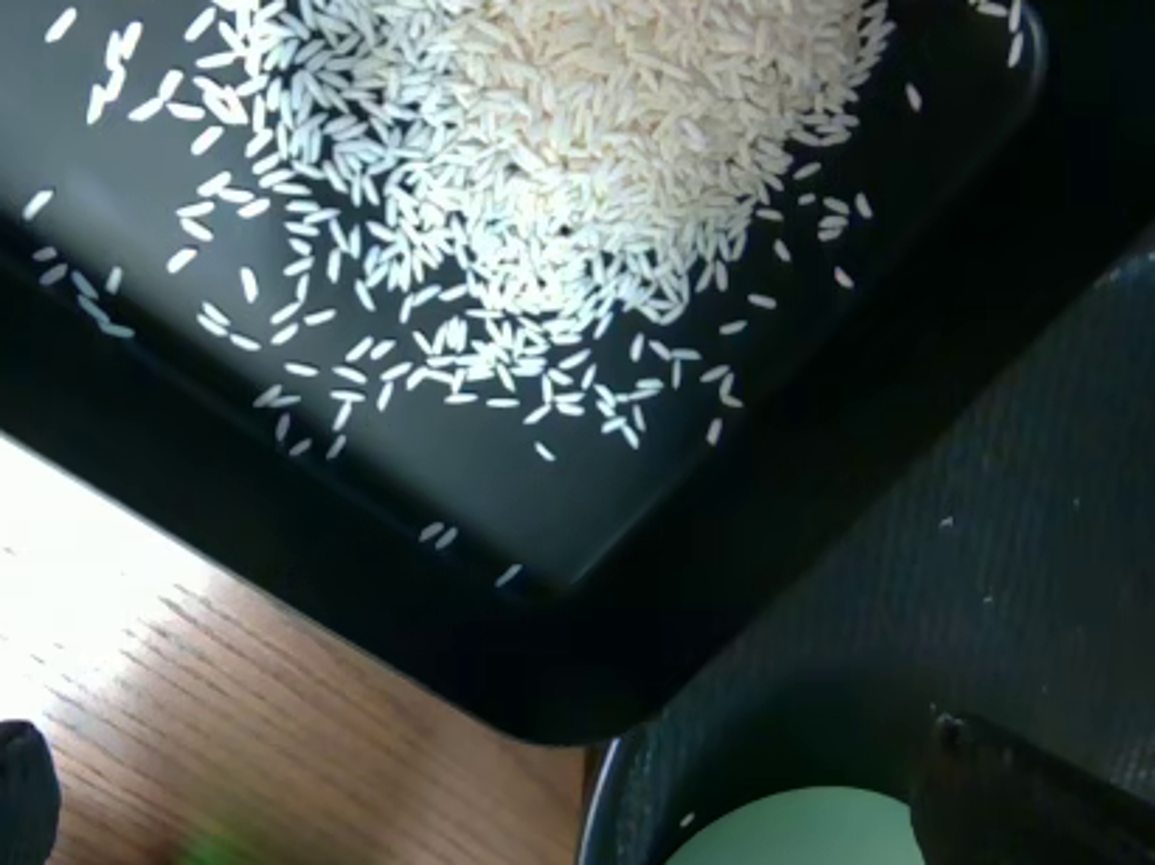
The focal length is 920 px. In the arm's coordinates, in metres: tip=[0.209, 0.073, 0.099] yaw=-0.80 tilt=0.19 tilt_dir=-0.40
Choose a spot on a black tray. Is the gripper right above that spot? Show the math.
Black tray: pixel (658, 537)
Going straight down, the gripper lands at: (397, 412)
Error right in the image ≈ 0.060 m
Error up in the image ≈ -0.033 m
Image right, in the arm's axes = (cos(yaw), sin(yaw)) = (cos(-0.80), sin(-0.80)) = (0.697, -0.717)
Image up, in the arm's axes = (-sin(yaw), cos(yaw)) = (0.717, 0.697)
Move = error right · image right + error up · image up = 0.060 · (0.697, -0.717) + (-0.033) · (0.717, 0.697) = (0.018, -0.066) m
New position = tip + move = (0.209, 0.073) + (0.018, -0.066) = (0.227, 0.007) m
Distance to move = √(0.018² + (-0.066)²) = 0.068 m
Lined up (within 0.02 m)? 0.068 ≥ 0.02, so no
